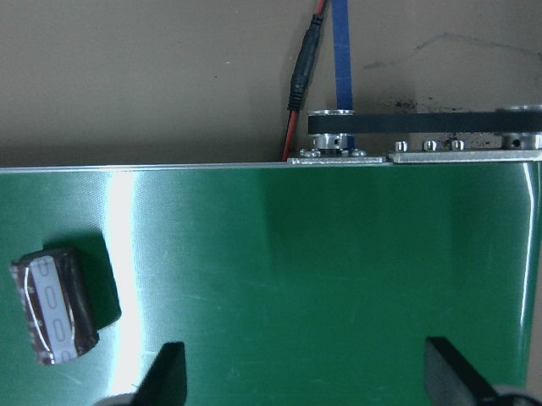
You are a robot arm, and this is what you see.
Q1. How much farther forward along the tool axis is the capacitor than the fingertips?
A1. 41mm

Q2. Tell me the horizontal and vertical moves to align the end effector with the capacitor.
A2. left 125mm; up 1mm

